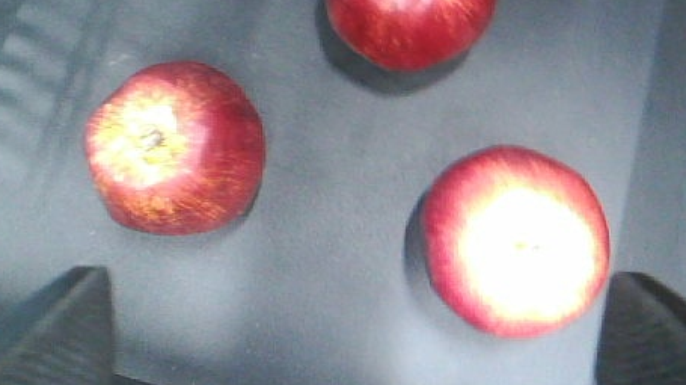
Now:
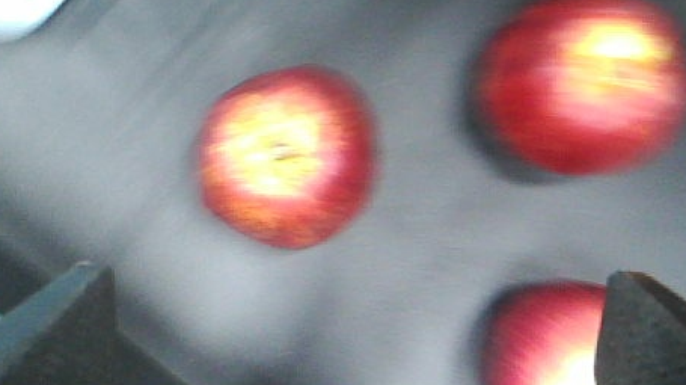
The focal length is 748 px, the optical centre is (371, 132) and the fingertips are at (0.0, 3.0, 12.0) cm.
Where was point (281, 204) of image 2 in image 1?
[165, 187]
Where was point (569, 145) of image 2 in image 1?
[414, 37]
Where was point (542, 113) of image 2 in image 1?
[378, 17]
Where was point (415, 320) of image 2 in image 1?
[359, 250]
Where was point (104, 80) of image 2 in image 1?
[3, 156]
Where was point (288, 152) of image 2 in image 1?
[154, 140]
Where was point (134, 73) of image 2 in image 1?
[27, 138]
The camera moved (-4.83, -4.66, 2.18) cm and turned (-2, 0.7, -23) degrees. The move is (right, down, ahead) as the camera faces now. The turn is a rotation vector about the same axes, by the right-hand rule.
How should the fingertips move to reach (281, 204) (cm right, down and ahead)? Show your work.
Match in image 1: (165, 187)
Lens distortion: small
Without the rotation = (165, 187) rotated by (2, -0.7, 23) degrees = (155, 75)
Disparity in y = 75 − 204 = -129 px
Pixels from centre = 75 − 132 = -57 px
Depth = (focal length × move down − pixels from centre × move ahead) ÷ disparity = (748 × (-4.66) − (-57) × 2.18) ÷ (-129) = (-3485.68 − (-124.26)) ÷ (-129) = -3361.42 ÷ (-129) = 26.1 cm
Right of the camera = (x − centre x) × depth ÷ focal length = (281 − 371) × 26.1 ÷ 748 = -3.1 cm
Down from the camera = (y − centre y) × depth ÷ focal length = (204 − 132) × 26.1 ÷ 748 = 2.5 cm
From the fingertips = (right, down, depth) − fingertips = (-3.1, 2.5, 26.1) − (0.0, 3.0, 12.0) = (-3.1, -0.5, 14.1) cm
If I closed now, would that point be between the fingertips? no
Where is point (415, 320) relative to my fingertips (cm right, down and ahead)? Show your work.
Match in image 1: (359, 250)
Lens distortion: small
Without the rotation = (359, 250) rotated by (2, -0.7, 23) degrees = (310, 208)
Disparity in y = 208 − 320 = -112 px
Pixels from centre = 208 − 132 = 76 px
Depth = (focal length × move down − pixels from centre × move ahead) ÷ disparity = (748 × (-4.66) − 76 × 2.18) ÷ (-112) = (-3485.68 − 165.68) ÷ (-112) = -3651.36 ÷ (-112) = 32.6 cm
Right of the camera = (x − centre x) × depth ÷ focal length = (415 − 371) × 32.6 ÷ 748 = 1.9 cm
Down from the camera = (y − centre y) × depth ÷ focal length = (320 − 132) × 32.6 ÷ 748 = 8.2 cm
From the fingertips = (right, down, depth) − fingertips = (1.9, 8.2, 32.6) − (0.0, 3.0, 12.0) = (1.9, 5.2, 20.6) cm
If I closed now, would that point be between the fingertips? no
